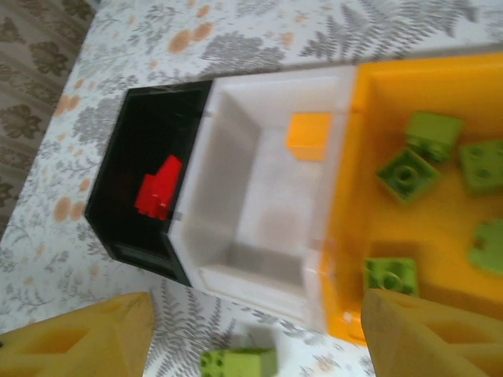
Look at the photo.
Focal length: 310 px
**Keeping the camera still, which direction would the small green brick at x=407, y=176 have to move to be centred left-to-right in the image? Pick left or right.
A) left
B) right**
A)

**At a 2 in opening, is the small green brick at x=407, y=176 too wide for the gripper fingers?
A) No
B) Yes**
A)

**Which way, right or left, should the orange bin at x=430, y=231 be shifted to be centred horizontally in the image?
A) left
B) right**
A)

